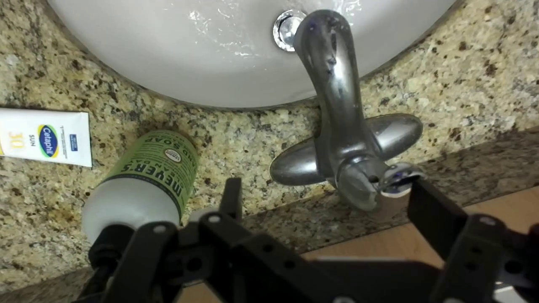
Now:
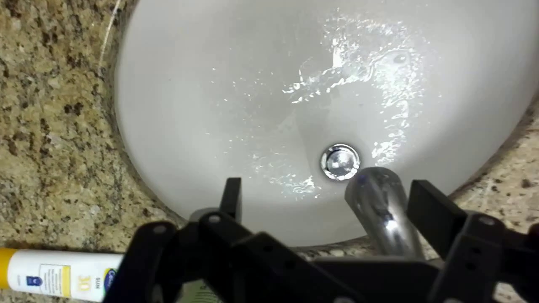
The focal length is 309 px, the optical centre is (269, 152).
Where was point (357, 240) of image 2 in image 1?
[303, 100]
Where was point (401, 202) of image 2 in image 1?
[348, 46]
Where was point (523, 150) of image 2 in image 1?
[468, 10]
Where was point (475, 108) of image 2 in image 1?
out of view
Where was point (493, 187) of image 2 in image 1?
[434, 49]
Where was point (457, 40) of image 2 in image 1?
out of view
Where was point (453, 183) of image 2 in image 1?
[399, 44]
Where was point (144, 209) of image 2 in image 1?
[73, 61]
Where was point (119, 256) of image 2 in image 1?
[52, 113]
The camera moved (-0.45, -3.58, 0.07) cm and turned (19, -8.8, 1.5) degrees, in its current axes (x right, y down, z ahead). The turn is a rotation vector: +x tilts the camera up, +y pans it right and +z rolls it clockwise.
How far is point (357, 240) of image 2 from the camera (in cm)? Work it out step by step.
Match in image 1: (303, 100)
Lens distortion: small
With the camera's turn undone = (303, 100) rotated by (-19, 8.8, -1.5) degrees = (353, 202)
Parallax in y = 202 - 240 = -38 px
Pixels from centre = 202 - 152 = 50 px
Depth = (focal length * move down - pixels from centre * move ahead) / parallax = (309 * (-3.58) - 50 * 0.07) / (-38) = (-1106.22 - 3.5) / (-38) = -1109.72 / (-38) = 29.2 cm
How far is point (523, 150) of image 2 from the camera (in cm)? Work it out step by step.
Match in image 1: (468, 10)
Lens distortion: small
With the camera's turn undone = (468, 10) rotated by (-19, 8.8, -1.5) degrees = (516, 107)
Parallax in y = 107 - 150 = -43 px
Pixels from centre = 107 - 152 = -45 px
Depth = (focal length * move down - pixels from centre * move ahead) / parallax = (309 * (-3.58) - (-45) * 0.07) / (-43) = (-1106.22 - (-3.15)) / (-43) = -1103.07 / (-43) = 25.7 cm
